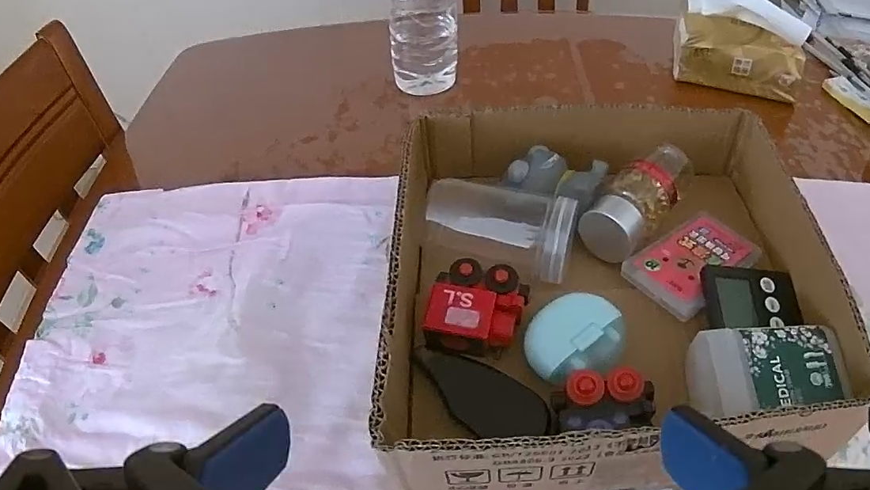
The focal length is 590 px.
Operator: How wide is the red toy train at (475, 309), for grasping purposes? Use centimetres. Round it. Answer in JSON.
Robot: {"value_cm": 5}
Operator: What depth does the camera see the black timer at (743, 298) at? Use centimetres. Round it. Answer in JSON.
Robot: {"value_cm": 33}
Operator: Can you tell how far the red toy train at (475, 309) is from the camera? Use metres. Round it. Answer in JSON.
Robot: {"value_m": 0.32}
